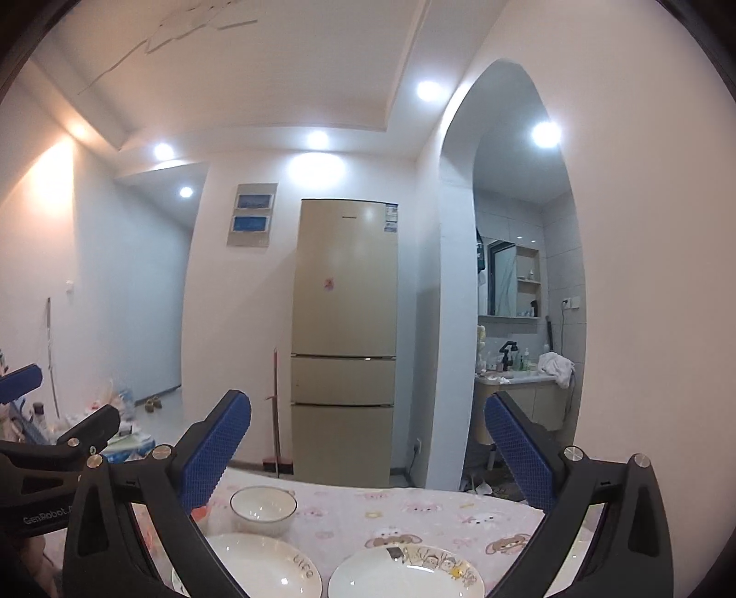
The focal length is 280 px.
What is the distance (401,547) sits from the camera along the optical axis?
0.32 metres

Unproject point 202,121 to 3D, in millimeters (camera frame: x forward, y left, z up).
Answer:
(1477, 1226, 1404)

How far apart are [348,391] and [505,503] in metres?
0.98

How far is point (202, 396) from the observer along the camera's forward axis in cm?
169.8

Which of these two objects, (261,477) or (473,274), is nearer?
(261,477)

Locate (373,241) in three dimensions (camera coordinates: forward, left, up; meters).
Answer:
(1.420, -0.030, 0.353)

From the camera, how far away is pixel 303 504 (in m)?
0.47

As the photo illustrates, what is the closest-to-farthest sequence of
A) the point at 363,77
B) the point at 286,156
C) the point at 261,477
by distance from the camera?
1. the point at 261,477
2. the point at 363,77
3. the point at 286,156

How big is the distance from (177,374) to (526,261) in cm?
443.0

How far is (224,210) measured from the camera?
1.83m

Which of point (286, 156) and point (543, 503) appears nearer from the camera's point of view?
point (543, 503)

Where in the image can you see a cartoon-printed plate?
[405, 575]

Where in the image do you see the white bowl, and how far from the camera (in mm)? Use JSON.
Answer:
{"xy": [263, 508], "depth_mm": 397}

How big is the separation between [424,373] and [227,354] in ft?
4.29

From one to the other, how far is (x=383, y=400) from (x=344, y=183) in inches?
60.35

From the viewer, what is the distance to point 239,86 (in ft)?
4.17

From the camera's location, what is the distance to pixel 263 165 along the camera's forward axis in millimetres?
1889

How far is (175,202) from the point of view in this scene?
2498mm

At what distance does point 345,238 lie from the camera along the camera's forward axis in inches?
55.23
